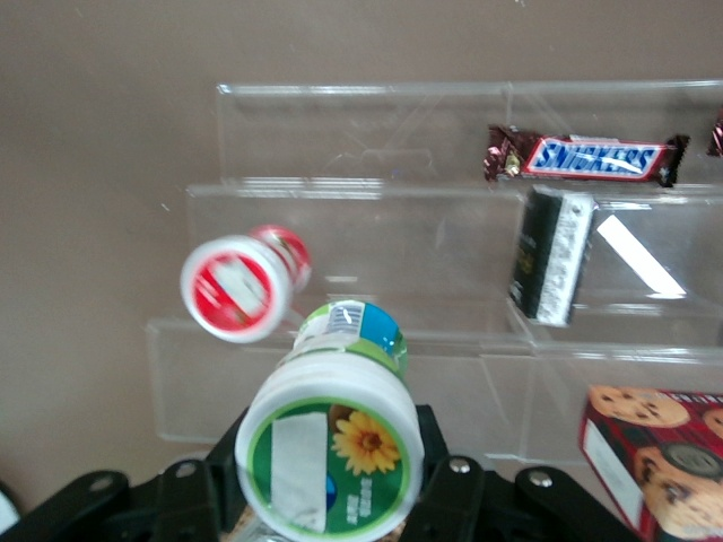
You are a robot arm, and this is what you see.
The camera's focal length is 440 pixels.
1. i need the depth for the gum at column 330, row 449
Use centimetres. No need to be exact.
Roughly 12 centimetres from the viewpoint.
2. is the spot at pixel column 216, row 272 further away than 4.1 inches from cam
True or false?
True
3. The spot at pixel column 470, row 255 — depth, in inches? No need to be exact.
It's roughly 15 inches from the lens.
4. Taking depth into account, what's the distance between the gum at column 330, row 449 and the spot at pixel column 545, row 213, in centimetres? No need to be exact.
19 centimetres or so.
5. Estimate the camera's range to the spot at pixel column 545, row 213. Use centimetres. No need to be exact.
The depth is 25 centimetres.
